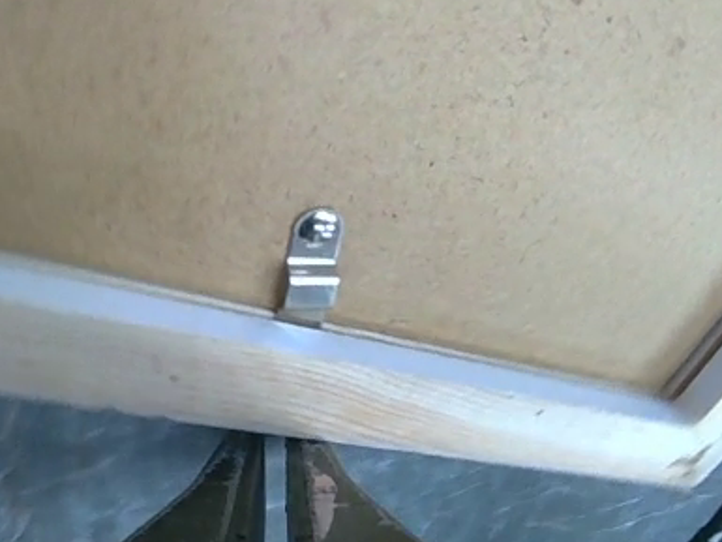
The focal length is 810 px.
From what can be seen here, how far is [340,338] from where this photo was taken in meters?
0.143

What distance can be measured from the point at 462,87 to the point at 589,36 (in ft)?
0.069

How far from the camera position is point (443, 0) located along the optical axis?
117 mm

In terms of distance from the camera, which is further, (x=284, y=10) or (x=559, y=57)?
(x=559, y=57)

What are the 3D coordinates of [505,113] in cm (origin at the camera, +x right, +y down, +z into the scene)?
(2.2, -2.4, 13.1)

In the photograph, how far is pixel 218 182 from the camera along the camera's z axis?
0.387 feet

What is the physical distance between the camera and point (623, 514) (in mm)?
209

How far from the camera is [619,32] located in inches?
5.10

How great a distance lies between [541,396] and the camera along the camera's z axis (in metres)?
0.162

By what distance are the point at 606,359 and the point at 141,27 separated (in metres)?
0.118

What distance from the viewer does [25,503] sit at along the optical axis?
13.8cm

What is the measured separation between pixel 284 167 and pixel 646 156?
0.065m

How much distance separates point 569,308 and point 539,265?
0.015m

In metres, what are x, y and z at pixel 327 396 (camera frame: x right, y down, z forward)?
(-0.006, 0.022, 0.142)

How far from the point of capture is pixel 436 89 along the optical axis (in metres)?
0.124

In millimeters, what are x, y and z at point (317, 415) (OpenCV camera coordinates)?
(-8, 26, 145)

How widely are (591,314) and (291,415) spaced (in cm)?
6.3

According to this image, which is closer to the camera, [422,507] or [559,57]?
[559,57]

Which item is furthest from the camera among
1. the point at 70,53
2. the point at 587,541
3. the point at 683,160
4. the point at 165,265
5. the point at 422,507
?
the point at 587,541

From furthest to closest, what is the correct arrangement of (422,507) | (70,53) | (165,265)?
(422,507) → (165,265) → (70,53)

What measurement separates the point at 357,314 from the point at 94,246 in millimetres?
48

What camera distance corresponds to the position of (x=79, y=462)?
0.449 ft

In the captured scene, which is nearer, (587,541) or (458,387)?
(458,387)
